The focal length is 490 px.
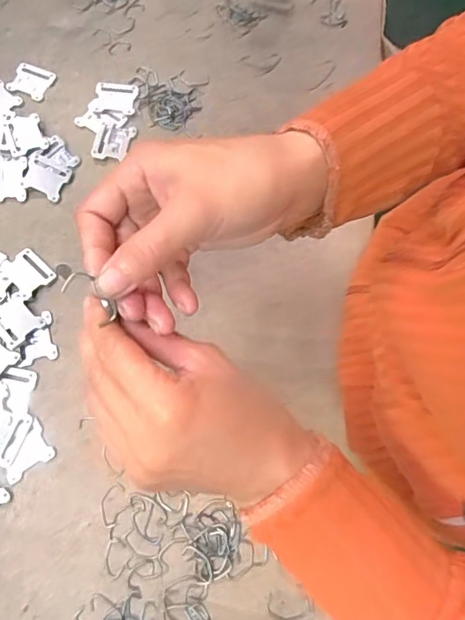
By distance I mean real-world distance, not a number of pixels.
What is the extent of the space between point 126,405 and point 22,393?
289 mm

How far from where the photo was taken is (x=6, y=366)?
0.45 metres

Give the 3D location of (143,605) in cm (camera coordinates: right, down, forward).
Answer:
(-8.6, 25.2, 42.0)

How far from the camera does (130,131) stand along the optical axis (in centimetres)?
56.0

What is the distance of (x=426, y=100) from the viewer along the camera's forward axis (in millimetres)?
274

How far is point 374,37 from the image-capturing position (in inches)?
25.52

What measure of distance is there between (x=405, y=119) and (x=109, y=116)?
0.40 m

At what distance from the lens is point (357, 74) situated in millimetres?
633

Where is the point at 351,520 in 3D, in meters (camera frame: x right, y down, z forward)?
(0.048, 0.094, 0.239)

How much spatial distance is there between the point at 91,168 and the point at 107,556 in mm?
404

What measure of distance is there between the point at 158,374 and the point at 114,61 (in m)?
0.52

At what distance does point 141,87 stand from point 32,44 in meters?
0.16

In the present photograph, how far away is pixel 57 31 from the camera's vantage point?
59.8cm

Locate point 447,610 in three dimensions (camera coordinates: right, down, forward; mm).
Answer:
(87, 130, 239)

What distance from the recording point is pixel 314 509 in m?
0.23

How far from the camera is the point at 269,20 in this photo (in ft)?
2.10

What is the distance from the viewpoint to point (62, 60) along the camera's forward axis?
22.87 inches

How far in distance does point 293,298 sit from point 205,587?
0.925 feet
